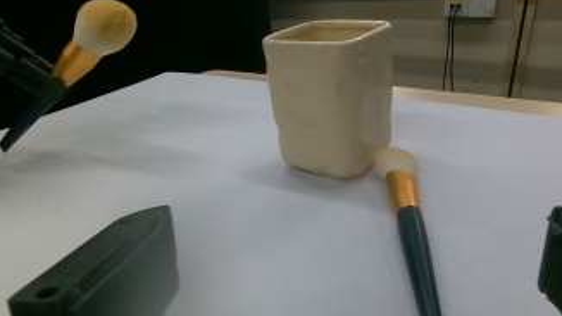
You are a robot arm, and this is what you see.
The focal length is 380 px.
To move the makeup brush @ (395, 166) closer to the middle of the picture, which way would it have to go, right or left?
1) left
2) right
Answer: 1
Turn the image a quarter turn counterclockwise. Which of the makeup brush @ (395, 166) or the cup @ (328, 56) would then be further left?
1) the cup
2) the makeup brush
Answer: 1
